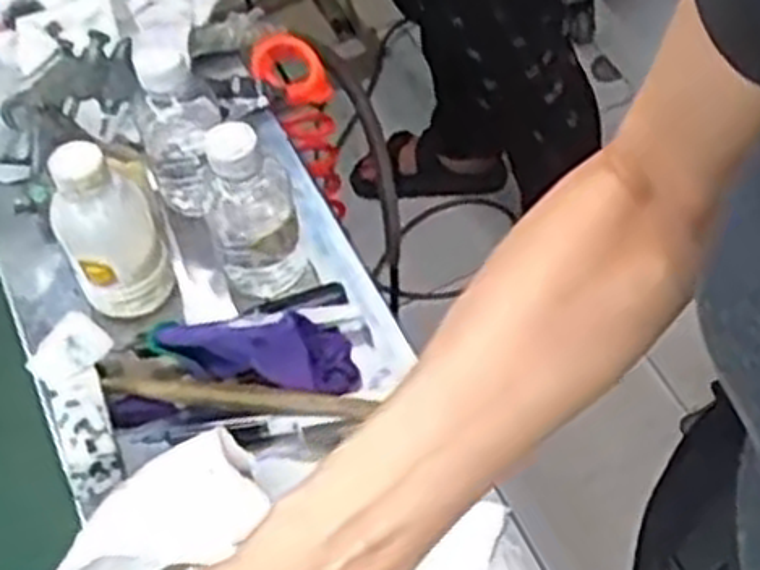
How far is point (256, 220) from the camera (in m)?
0.674
